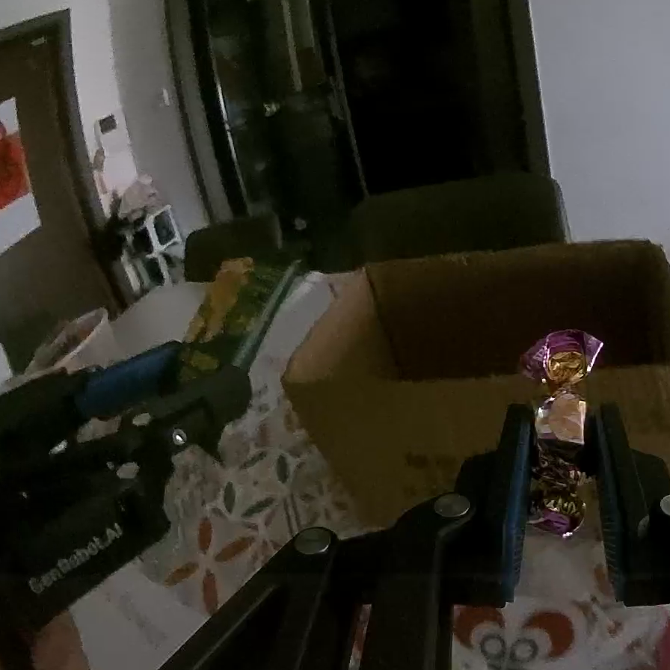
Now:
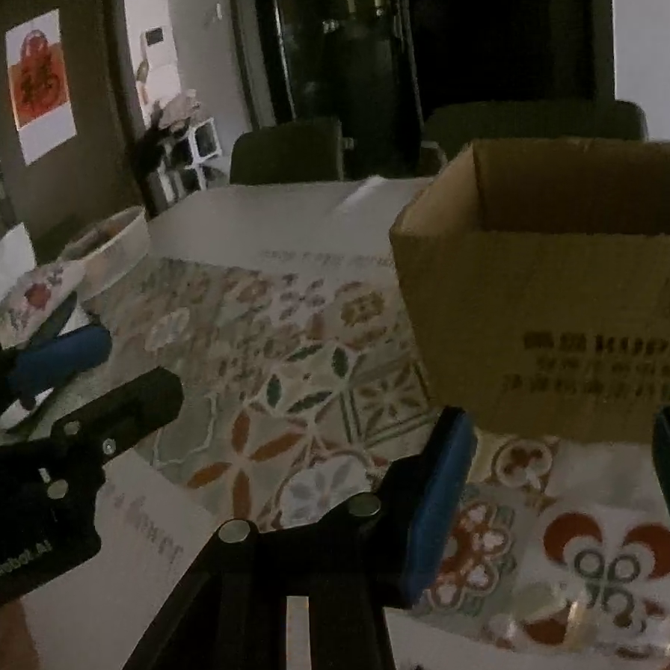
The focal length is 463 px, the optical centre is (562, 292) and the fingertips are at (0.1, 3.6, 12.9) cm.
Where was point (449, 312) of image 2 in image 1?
[342, 440]
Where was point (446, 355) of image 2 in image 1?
[353, 474]
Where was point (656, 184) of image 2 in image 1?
[535, 288]
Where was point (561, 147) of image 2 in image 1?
[442, 261]
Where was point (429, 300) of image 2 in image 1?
[328, 434]
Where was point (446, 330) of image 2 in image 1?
[345, 454]
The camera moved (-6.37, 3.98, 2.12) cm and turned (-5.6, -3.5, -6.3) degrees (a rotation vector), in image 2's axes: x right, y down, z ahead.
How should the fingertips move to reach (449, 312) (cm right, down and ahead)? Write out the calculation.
In image 1: (342, 440)
Lens distortion: too large to triangulate
Depth: about 23.3 cm
Right of the camera: about -5.9 cm
Down from the camera: about 1.0 cm
From the fingertips = (right, down, depth) - fingertips = (-5.9, 1.0, 23.3) - (0.1, 3.6, 12.9) = (-6.0, -2.6, 10.4) cm
Would closing now pinch that exact spot? no
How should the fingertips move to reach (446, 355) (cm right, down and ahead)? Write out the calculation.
In image 1: (353, 474)
Lens distortion: too large to triangulate
Depth: about 25.4 cm
Right of the camera: about -6.6 cm
Down from the camera: about 3.5 cm
From the fingertips = (right, down, depth) - fingertips = (-6.6, 3.5, 25.4) - (0.1, 3.6, 12.9) = (-6.7, -0.1, 12.5) cm
Would closing now pinch that exact spot? no
